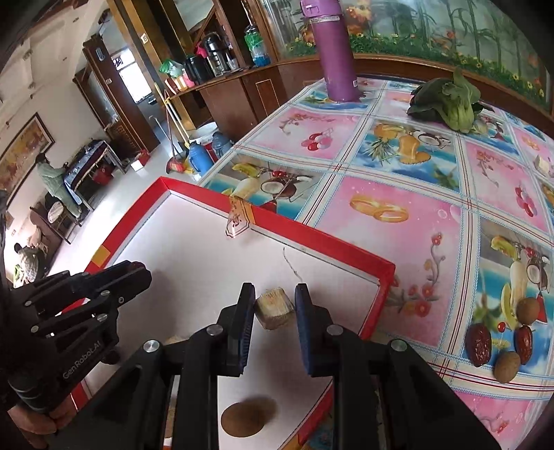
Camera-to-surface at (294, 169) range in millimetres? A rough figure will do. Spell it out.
two hundred thirty-three millimetres
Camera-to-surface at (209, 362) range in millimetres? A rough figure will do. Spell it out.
sixty millimetres
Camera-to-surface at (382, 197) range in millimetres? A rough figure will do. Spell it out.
one hundred seventy-three millimetres
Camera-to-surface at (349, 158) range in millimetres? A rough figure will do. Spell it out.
two hundred eighteen millimetres
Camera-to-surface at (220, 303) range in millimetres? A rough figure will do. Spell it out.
one hundred forty-eight millimetres
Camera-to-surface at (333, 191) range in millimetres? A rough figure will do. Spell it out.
one hundred ninety-four millimetres
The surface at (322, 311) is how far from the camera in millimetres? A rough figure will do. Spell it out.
ninety-five millimetres
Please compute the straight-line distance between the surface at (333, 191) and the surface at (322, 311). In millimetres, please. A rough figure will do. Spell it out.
one hundred thirty millimetres
